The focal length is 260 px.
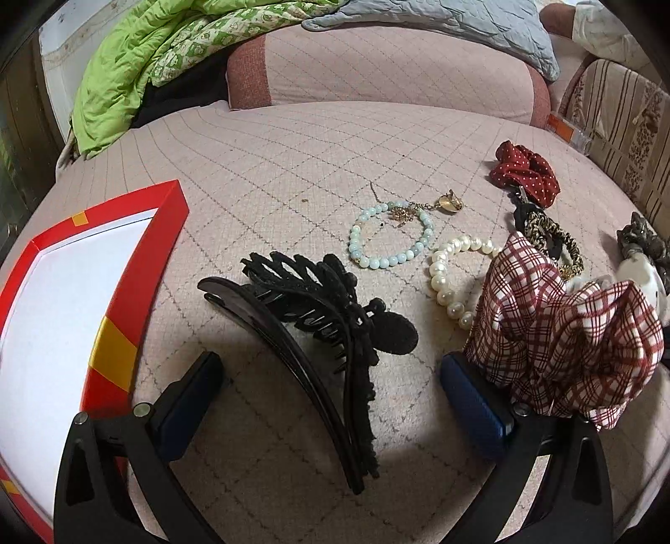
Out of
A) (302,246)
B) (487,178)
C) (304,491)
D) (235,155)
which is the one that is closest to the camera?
(304,491)

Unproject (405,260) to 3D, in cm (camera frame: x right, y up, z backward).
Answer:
(4.1, 1.1, -14.0)

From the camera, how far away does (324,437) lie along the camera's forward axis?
0.278ft

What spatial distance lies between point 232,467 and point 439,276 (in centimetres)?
13.4

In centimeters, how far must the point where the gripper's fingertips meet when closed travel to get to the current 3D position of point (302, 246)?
6.0

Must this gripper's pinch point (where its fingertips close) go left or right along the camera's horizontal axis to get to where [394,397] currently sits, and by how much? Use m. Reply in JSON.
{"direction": "right", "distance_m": 0.025}

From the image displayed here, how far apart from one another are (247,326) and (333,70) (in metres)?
0.497

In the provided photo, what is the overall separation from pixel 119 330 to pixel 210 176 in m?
0.174

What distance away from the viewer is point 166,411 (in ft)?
0.199

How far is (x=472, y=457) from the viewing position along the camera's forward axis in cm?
7.4

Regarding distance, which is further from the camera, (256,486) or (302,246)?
(302,246)

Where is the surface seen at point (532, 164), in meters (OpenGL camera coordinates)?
(0.203, 0.118, -0.183)

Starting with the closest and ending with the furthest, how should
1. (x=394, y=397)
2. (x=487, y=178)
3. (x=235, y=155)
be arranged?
(x=394, y=397), (x=487, y=178), (x=235, y=155)

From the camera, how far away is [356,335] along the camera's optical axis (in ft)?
0.289

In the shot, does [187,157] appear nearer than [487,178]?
No

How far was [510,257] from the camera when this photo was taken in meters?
0.071

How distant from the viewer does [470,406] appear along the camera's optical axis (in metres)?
0.071

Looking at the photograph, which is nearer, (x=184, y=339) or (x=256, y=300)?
(x=256, y=300)

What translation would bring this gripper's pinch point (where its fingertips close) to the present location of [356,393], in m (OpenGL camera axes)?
(0.008, -0.004, 0.050)

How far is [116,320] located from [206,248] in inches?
3.04

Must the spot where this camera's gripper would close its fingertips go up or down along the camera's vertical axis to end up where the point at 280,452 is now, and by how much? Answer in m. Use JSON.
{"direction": "down", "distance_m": 0.031}

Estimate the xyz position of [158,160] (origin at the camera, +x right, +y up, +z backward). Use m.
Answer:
(-0.235, 0.162, -0.262)

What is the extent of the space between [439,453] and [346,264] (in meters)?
0.104

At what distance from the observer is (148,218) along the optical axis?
6.62 inches

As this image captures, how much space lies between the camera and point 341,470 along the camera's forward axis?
0.249 ft

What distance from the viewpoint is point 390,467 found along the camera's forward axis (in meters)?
0.076

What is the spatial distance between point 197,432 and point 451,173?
0.264 m
